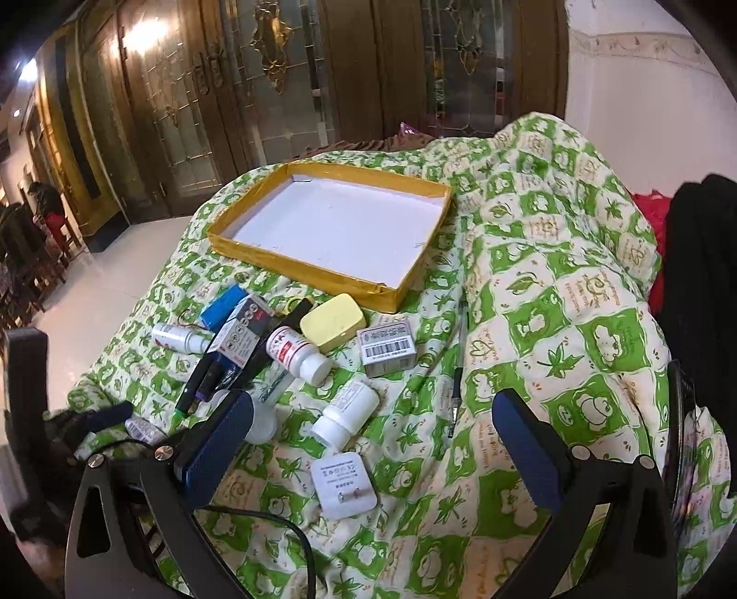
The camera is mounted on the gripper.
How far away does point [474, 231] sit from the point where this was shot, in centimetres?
29.0 cm

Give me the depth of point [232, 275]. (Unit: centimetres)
36.2 cm

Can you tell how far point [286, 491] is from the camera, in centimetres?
18.5 cm

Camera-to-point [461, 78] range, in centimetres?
77.5 cm

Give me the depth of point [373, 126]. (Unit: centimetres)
102.2 cm

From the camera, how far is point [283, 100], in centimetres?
100.3 cm

